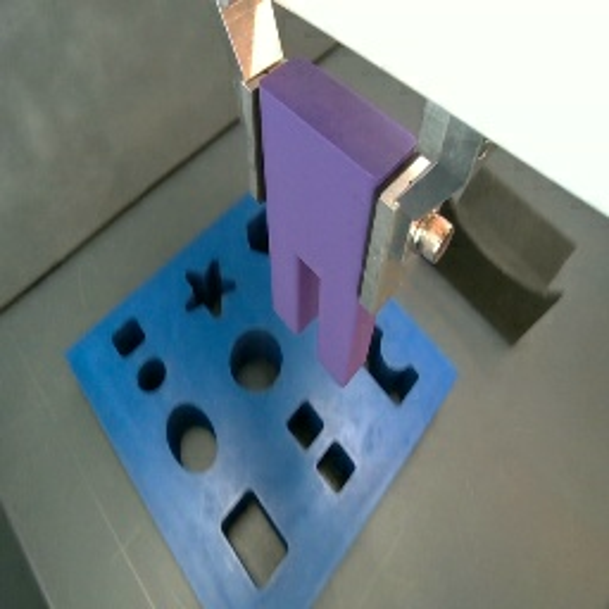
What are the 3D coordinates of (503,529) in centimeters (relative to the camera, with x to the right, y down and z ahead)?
(17.4, 14.1, 31.3)

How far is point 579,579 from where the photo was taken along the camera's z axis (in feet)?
0.992

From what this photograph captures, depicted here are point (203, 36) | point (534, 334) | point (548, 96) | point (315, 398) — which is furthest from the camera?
point (203, 36)

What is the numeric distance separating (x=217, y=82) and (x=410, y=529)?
414mm

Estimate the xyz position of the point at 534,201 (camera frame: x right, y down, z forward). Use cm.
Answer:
(29.3, -9.9, 45.7)

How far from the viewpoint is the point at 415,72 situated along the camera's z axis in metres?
0.078

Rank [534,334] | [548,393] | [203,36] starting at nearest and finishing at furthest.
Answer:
1. [548,393]
2. [534,334]
3. [203,36]

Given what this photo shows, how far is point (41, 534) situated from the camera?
289 mm

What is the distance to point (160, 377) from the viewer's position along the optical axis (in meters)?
0.321

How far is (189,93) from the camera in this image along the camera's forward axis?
0.427 meters

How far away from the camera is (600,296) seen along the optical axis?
1.345 ft

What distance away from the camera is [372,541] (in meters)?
0.303

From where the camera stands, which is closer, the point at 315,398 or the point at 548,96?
the point at 548,96

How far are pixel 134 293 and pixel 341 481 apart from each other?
0.213 m

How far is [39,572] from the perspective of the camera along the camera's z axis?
28.0 cm

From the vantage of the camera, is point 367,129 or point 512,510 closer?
point 367,129

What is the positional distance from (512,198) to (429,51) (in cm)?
40.2

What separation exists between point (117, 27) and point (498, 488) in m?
0.493

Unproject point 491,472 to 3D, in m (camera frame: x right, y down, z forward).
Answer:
(0.173, 0.111, 0.330)

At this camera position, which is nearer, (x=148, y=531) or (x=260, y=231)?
(x=148, y=531)

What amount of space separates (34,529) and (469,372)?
1.289 ft

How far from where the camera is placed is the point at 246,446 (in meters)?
0.276

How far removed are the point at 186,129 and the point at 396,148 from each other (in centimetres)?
37.3
